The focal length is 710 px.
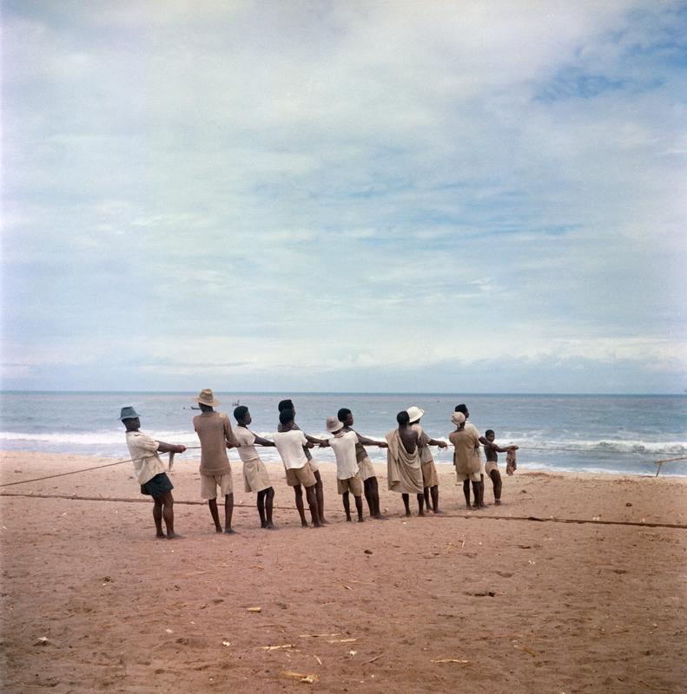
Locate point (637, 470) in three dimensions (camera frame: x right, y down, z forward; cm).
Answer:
(834, 351, 2008)

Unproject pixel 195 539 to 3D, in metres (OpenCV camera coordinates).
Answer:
(-1.81, 2.36, 8.70)

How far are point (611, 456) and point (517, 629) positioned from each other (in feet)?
65.1

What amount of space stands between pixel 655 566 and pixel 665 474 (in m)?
13.4

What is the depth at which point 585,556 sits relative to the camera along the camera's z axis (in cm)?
753

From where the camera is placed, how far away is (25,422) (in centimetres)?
4419

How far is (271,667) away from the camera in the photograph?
4676 millimetres

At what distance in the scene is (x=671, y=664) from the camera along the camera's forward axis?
4.70m

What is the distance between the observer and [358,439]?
32.8ft

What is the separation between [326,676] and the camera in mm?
4555

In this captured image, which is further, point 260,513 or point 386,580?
point 260,513

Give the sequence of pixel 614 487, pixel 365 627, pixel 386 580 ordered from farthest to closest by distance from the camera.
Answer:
1. pixel 614 487
2. pixel 386 580
3. pixel 365 627

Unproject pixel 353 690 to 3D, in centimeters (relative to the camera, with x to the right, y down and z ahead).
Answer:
(6, 212, 436)

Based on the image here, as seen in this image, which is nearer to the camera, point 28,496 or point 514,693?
point 514,693

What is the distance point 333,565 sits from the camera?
23.6 feet

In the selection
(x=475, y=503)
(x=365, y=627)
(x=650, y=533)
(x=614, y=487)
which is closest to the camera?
(x=365, y=627)

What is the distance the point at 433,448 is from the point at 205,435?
18.5 meters

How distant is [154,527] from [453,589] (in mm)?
4857

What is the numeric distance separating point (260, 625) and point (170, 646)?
72 centimetres

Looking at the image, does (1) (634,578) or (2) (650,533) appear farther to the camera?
(2) (650,533)

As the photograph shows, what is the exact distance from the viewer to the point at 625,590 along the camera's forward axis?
20.8ft

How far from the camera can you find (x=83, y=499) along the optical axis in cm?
1205

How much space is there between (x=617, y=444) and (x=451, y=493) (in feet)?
53.5
